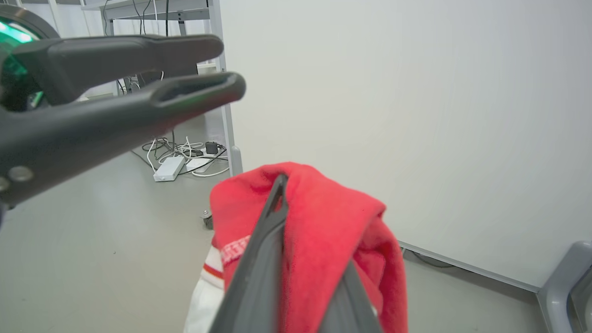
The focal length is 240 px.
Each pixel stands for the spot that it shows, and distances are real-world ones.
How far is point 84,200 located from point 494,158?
1426 millimetres

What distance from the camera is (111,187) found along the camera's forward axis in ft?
3.57

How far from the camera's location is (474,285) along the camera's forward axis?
639 mm

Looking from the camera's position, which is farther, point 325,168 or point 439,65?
point 325,168

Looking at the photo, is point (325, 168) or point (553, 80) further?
point (325, 168)

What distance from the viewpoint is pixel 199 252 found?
754mm

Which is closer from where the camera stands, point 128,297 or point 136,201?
point 128,297

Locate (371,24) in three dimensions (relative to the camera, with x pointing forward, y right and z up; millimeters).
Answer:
(507, 161, 302)

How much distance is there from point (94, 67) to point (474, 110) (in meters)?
0.59

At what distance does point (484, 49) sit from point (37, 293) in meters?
1.23

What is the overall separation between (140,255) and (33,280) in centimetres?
30.0

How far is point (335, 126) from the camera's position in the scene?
64.5 cm

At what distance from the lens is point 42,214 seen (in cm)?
92.2

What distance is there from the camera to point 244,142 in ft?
2.78

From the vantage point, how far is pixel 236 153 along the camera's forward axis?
34.68 inches

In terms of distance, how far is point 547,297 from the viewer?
514mm

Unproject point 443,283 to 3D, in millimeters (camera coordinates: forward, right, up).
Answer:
(648, 410, -326)

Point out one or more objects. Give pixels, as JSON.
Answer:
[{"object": "red fabric", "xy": [329, 230]}]
